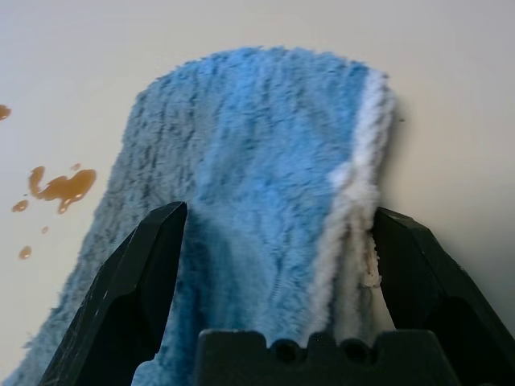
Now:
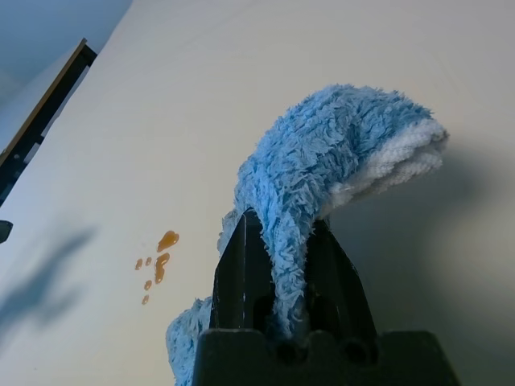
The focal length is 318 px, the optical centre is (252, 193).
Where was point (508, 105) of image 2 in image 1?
[366, 16]
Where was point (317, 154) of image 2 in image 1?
moved
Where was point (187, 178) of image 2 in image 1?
[40, 47]
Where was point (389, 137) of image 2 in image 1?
moved
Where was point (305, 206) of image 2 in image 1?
moved
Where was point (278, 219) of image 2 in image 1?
moved
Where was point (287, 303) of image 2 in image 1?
moved
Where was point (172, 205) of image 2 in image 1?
[14, 76]
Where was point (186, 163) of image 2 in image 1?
[42, 31]
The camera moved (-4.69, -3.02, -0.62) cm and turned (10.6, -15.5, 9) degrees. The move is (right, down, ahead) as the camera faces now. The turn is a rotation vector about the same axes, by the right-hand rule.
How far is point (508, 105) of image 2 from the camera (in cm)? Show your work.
Same point in image 1: (366, 16)
Lens distortion: small
With the camera's turn undone = (366, 16) rotated by (-10.6, 15.5, -9) degrees = (432, 47)
Disparity in x = 432 - 508 = -76 px
Pixels from centre = 432 - 252 = 180 px
Depth = (focal length * move right - pixels from centre * move ahead) / disparity = (318 * (-4.69) - 180 * (-0.62)) / (-76) = (-1491.42 - (-111.6)) / (-76) = -1379.82 / (-76) = 18.2 cm
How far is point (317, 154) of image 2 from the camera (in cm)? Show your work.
Same point in image 1: it moved, so can't triangulate
Depth by eye ≈ 10.2 cm
